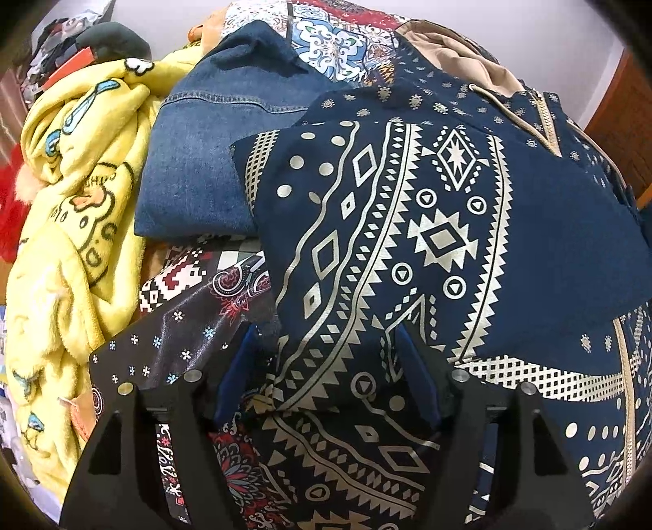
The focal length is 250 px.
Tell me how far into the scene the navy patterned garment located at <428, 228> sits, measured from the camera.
Approximately 115 mm
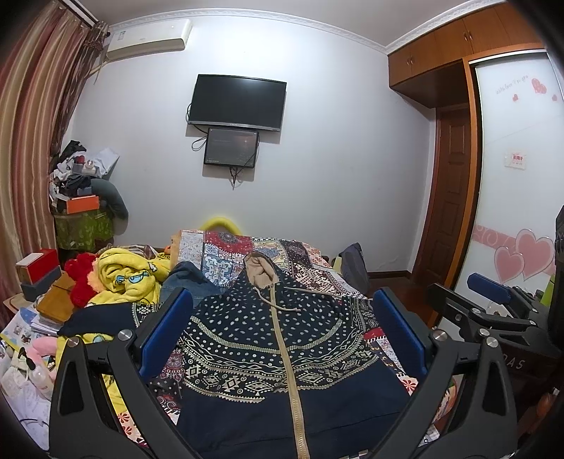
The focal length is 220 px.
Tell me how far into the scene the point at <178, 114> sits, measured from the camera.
Approximately 1431 mm
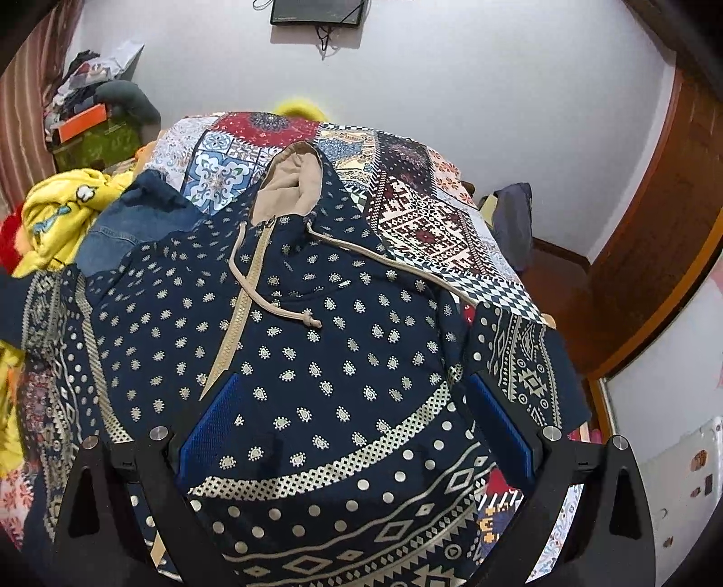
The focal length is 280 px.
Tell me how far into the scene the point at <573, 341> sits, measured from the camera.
Approximately 1035 mm
